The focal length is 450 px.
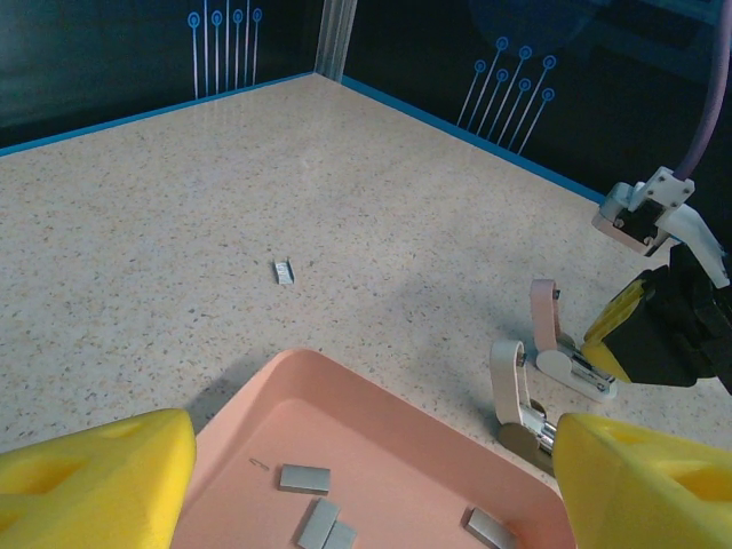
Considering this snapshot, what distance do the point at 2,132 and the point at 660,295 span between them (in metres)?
0.570

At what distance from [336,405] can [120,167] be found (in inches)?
12.70

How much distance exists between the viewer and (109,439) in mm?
76

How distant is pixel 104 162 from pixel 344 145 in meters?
0.271

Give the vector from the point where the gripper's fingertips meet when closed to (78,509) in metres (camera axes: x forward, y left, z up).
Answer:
(-0.034, 0.040, 0.003)

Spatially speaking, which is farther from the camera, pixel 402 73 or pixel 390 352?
pixel 402 73

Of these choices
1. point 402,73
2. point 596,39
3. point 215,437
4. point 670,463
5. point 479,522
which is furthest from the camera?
point 402,73

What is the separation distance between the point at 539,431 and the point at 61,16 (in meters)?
0.541

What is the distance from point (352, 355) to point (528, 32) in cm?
54.6

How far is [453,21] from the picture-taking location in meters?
0.660

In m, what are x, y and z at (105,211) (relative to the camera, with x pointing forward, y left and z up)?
(0.374, 0.220, 0.053)

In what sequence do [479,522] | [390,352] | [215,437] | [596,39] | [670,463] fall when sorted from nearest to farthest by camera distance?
[670,463], [215,437], [479,522], [390,352], [596,39]

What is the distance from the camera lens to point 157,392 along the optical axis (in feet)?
0.872

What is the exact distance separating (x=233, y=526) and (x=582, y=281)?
0.396 m

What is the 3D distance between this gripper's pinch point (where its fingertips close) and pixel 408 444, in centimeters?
18.0

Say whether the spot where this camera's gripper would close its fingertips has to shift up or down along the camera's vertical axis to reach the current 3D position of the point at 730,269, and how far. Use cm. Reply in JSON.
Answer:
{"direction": "up", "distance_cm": 3.7}

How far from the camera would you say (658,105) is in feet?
1.896

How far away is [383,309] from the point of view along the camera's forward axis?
364mm

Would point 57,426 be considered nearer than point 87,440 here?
No

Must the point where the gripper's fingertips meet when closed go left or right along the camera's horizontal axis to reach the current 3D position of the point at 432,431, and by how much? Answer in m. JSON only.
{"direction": "right", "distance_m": 0.036}

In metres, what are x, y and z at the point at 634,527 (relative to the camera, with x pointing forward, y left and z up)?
(0.067, -0.041, -0.038)

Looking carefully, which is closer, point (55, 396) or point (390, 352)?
point (55, 396)

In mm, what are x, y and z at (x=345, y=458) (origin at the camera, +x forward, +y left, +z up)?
(261, 12, -108)

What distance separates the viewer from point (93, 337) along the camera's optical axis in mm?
283

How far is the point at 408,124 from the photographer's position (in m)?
0.669

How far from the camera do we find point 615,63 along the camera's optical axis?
22.83 inches

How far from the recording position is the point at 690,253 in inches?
10.86
